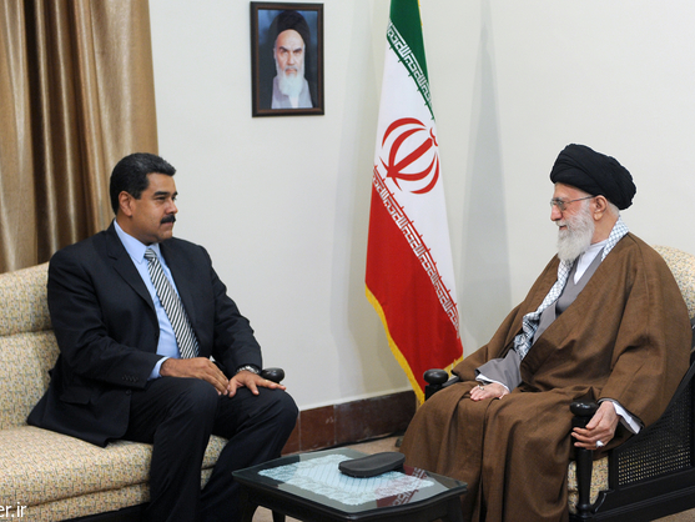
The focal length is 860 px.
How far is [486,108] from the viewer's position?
14.7ft

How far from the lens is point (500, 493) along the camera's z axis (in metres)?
2.81

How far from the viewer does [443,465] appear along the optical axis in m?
3.02

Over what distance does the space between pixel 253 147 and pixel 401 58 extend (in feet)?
2.79

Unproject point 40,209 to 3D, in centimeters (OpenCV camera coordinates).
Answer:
(-131, -22, 370)

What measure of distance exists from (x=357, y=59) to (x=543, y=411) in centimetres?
240

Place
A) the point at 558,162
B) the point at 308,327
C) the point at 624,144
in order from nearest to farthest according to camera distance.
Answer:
the point at 558,162 < the point at 624,144 < the point at 308,327

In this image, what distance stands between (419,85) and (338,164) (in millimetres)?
632

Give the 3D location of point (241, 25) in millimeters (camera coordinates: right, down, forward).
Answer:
(-516, -1145, 4206)

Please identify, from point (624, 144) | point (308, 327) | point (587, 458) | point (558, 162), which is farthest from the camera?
point (308, 327)

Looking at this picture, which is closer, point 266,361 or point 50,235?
point 50,235

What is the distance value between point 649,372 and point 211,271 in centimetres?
179

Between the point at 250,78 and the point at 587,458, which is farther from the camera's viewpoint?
the point at 250,78

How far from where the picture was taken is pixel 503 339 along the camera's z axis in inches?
133

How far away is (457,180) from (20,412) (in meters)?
2.55

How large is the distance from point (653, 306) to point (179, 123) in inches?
91.3

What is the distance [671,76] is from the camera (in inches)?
143

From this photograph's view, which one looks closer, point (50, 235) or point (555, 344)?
point (555, 344)

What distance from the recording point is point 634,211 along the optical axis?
382 centimetres

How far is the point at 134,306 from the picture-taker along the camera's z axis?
127 inches

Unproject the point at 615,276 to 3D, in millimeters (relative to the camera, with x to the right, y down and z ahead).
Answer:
(956, 56, 3065)

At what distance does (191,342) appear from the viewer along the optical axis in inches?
133

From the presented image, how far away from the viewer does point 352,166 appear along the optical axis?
4.62 meters
